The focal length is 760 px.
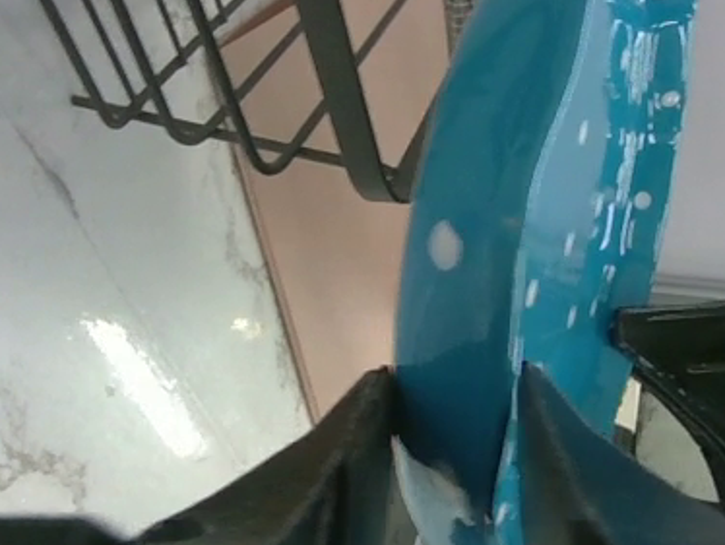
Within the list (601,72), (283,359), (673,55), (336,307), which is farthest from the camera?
(336,307)

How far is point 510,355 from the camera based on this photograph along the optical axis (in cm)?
11.8

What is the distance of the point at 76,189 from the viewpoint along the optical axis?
0.257 meters

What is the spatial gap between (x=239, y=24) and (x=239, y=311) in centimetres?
12.5

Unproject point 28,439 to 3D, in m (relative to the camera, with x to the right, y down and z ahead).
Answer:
(-0.103, 0.052, 0.249)

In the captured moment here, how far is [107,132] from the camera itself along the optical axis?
10.55 inches

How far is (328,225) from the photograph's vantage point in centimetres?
41.5

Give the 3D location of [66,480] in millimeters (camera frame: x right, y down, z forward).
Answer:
(-98, 69, 266)

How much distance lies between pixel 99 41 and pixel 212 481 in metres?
0.191

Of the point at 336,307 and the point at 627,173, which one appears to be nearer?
the point at 627,173

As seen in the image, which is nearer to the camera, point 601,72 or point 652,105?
point 601,72

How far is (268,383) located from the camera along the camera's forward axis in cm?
38.6

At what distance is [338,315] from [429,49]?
0.196m

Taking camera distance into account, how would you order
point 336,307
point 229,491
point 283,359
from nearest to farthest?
point 229,491 → point 283,359 → point 336,307

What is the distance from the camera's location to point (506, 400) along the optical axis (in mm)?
120

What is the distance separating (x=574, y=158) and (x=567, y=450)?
0.456ft

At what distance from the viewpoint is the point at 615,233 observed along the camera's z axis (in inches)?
10.34

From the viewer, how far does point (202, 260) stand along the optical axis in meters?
0.326

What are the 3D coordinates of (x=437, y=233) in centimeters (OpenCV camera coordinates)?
(1.2, -0.6, 12.3)

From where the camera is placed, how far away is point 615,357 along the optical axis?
281 millimetres

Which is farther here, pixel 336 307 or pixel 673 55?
pixel 336 307

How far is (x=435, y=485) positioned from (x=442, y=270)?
4.0 centimetres

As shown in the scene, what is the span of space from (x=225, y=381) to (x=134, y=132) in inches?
4.81
